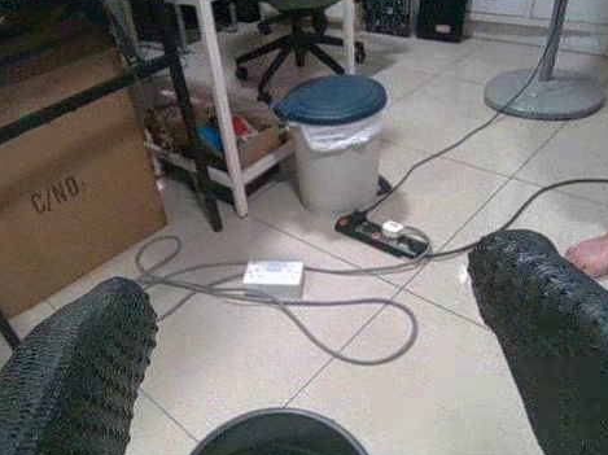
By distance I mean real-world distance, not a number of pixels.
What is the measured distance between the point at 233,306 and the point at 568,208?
861 mm

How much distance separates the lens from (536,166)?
59.17 inches

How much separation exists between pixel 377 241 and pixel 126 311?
1207 millimetres

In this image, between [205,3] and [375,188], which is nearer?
[205,3]

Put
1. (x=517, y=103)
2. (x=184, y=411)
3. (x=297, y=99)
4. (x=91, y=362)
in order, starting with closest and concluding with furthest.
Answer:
(x=91, y=362), (x=184, y=411), (x=297, y=99), (x=517, y=103)

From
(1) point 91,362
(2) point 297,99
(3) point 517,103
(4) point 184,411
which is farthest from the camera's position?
(3) point 517,103

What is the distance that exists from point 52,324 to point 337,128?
1.19 meters

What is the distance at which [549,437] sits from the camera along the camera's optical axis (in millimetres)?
80

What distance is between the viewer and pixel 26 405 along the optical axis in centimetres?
6.0

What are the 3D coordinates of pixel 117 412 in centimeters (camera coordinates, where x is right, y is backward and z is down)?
(-3.0, -8.1, 3.0)

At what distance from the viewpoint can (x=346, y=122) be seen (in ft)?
4.02

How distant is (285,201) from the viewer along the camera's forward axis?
4.833 feet

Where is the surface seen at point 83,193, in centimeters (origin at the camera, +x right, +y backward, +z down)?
(-51.9, -122.0, -7.9)

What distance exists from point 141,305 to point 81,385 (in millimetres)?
30

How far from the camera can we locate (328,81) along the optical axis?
1346 millimetres

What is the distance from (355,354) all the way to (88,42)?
33.45 inches

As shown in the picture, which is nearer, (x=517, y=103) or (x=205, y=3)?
(x=205, y=3)

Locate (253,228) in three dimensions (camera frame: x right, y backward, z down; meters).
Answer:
(-0.134, -1.392, 0.005)

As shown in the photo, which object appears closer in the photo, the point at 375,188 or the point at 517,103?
the point at 375,188

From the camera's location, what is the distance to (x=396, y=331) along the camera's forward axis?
3.562ft

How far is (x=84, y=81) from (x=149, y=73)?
14.5 cm

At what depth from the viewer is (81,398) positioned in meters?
0.07

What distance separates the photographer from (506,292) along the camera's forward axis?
8.9 centimetres
